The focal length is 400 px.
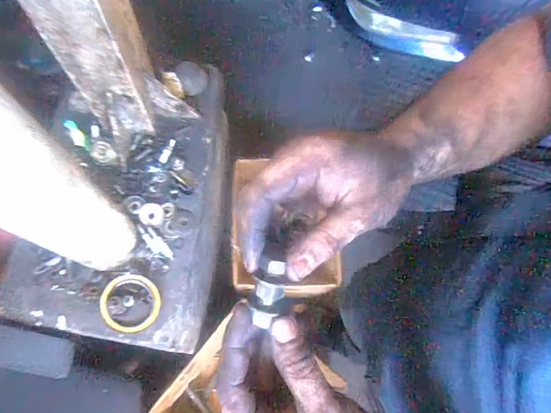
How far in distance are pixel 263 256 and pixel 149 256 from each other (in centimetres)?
54.0

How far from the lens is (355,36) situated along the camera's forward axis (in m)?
1.077

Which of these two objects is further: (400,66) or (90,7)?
(400,66)

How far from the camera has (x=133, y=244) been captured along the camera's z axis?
0.699 m

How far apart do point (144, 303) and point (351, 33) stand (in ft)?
2.803

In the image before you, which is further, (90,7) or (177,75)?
(177,75)

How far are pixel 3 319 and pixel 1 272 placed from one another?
84 millimetres

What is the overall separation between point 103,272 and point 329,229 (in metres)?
0.590

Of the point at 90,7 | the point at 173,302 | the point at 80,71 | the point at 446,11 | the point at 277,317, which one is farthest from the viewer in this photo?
the point at 446,11

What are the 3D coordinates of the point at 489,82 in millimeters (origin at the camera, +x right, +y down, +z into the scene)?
(164, -96, 316)

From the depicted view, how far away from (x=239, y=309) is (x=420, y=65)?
3.624 ft

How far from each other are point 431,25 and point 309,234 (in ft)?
3.296

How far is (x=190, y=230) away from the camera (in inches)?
29.99

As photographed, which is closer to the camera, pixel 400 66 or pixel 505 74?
pixel 505 74

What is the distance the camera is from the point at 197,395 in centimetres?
115.2

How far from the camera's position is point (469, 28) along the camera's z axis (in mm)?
1039

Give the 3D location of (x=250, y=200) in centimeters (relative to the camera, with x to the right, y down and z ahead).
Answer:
(-1.5, -0.3, 22.7)

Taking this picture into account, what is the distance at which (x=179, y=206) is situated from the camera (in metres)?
0.769

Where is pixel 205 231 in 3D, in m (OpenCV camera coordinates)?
(-0.143, 0.051, 0.805)

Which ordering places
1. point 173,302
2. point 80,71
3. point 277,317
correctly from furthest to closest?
point 173,302 > point 80,71 > point 277,317

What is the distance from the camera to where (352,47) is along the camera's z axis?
3.630ft

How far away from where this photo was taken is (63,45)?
556mm

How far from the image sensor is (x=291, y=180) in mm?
233
